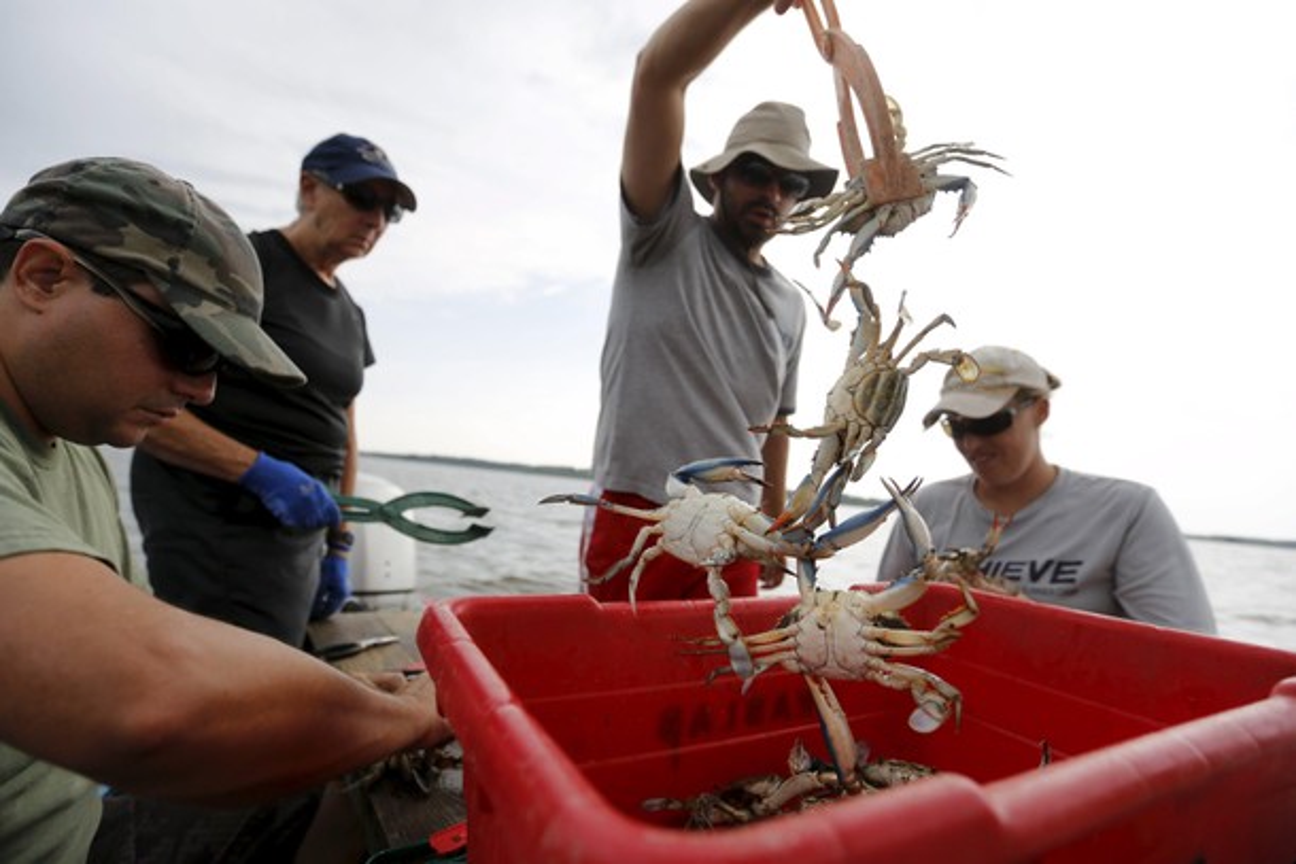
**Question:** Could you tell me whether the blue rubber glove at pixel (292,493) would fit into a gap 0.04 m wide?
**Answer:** No.

